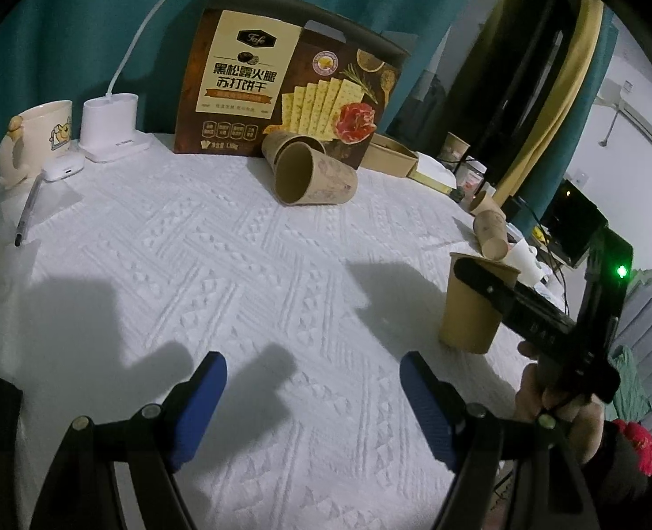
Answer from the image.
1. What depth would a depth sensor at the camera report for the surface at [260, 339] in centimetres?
17.3 cm
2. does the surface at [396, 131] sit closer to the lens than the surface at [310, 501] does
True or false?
false
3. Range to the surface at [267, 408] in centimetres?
14.0 cm
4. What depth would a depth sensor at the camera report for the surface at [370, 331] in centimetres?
21.6 cm
